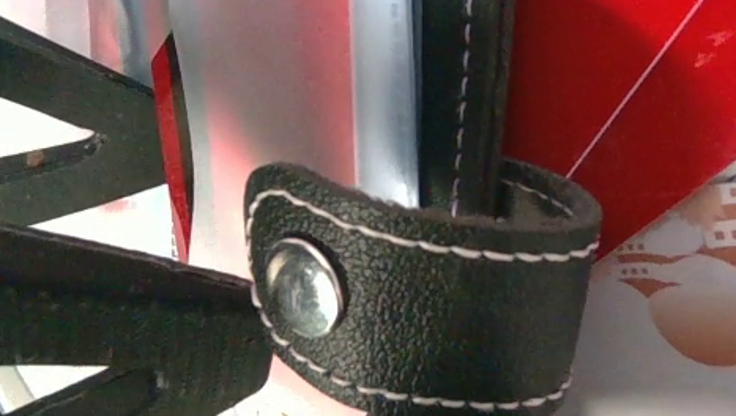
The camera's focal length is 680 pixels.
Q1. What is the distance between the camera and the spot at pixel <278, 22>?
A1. 88 millimetres

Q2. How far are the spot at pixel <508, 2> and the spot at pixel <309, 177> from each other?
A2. 27 millimetres

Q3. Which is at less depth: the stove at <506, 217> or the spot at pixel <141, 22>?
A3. no stove in this image

